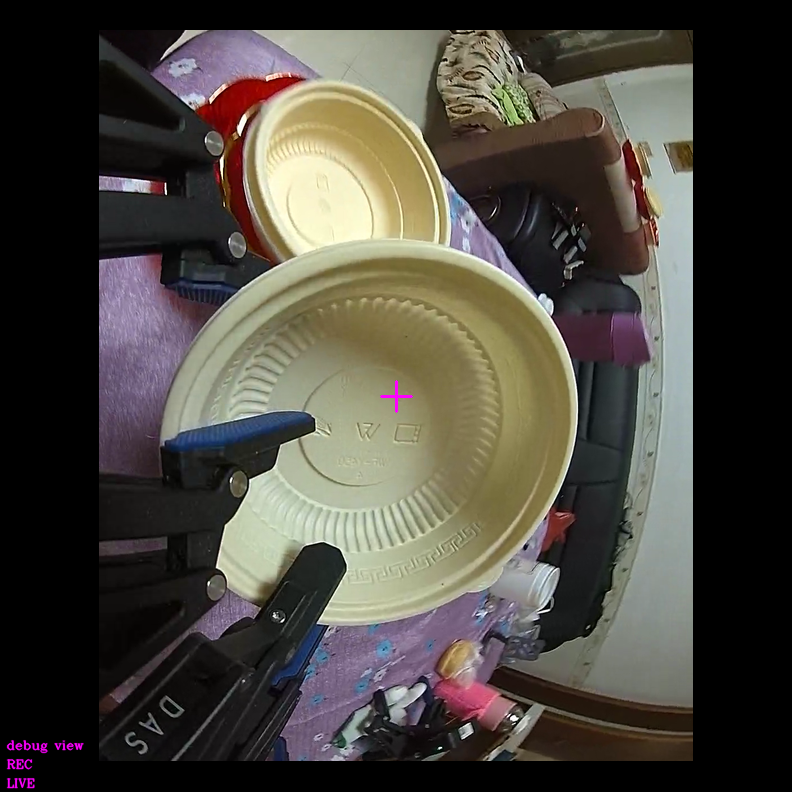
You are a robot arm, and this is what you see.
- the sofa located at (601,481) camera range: 1.31 m.
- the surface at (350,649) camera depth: 0.33 m.
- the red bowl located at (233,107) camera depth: 0.15 m.
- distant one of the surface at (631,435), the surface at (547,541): The surface at (631,435).
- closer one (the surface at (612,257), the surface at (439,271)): The surface at (439,271).
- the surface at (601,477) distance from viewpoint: 1.31 m.
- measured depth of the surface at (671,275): 1.39 m.
